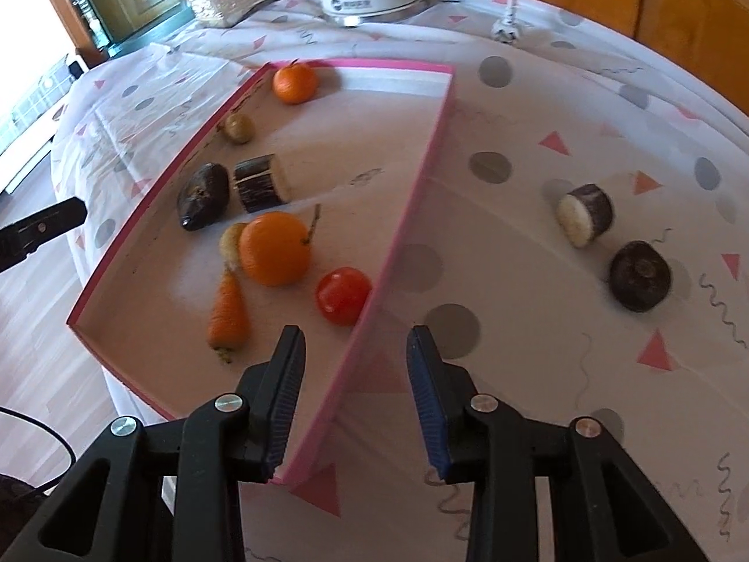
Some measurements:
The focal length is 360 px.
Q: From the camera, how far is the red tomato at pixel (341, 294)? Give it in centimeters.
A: Somewhere near 16.8 cm.
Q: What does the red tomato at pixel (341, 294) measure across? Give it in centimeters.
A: Just about 2.5 cm.
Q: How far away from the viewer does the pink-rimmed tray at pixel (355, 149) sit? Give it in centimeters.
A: I'd estimate 25.8 cm.
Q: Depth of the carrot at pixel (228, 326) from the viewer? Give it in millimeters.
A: 175 mm from the camera.
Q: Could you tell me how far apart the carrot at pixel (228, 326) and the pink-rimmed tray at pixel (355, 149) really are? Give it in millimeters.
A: Around 153 mm, point to point.
